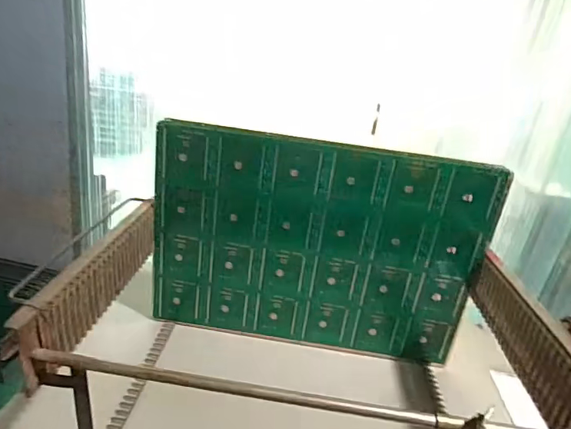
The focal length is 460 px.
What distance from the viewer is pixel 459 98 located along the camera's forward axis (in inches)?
66.19

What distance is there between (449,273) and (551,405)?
26.1 centimetres

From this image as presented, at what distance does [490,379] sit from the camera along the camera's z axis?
773mm

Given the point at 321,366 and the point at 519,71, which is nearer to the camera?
the point at 321,366

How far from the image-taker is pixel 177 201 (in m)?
0.71

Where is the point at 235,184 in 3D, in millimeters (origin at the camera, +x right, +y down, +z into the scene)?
(-77, -43, 704)

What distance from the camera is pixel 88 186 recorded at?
5.652 feet

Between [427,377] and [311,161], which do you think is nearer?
[311,161]

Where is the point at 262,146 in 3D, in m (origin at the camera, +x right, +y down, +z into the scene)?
(-0.035, -0.097, 0.678)

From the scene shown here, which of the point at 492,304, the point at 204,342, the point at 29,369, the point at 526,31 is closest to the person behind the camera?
the point at 29,369

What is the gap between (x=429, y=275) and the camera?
731 millimetres

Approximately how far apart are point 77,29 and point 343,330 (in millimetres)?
1391

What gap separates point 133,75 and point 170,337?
1154 millimetres

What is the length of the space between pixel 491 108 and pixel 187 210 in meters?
1.34

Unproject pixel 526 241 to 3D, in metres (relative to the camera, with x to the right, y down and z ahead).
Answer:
(0.862, 0.101, 1.699)

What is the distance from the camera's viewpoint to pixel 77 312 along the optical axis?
0.49 metres

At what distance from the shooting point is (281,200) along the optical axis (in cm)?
70.4

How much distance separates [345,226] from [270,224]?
0.377 feet

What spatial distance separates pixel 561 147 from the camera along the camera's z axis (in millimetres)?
1624

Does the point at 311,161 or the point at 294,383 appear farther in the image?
the point at 294,383

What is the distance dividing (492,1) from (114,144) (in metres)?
1.36

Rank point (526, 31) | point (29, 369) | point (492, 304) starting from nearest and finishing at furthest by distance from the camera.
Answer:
point (29, 369) → point (492, 304) → point (526, 31)

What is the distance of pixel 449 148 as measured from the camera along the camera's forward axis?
1.74 meters
